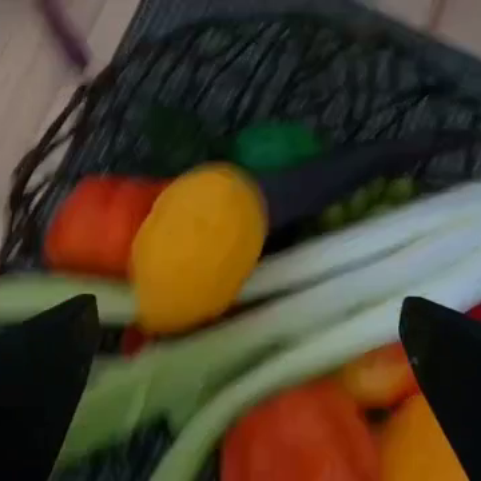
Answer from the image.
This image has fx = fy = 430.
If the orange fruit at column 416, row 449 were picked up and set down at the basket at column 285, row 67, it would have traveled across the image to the left.
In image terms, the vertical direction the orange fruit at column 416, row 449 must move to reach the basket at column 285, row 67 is up.
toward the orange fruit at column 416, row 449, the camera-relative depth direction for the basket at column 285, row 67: closer
